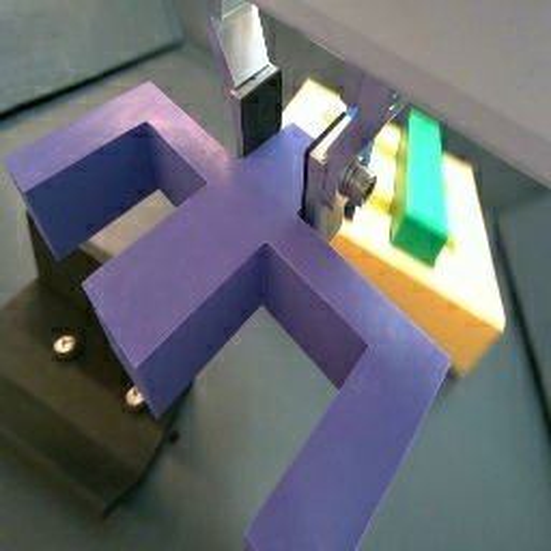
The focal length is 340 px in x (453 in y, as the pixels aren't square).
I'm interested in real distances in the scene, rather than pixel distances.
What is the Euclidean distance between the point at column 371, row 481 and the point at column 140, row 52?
20 inches
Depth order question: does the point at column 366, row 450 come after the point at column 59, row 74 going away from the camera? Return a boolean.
false
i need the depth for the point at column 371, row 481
3 inches
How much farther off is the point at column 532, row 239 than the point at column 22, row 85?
4 inches
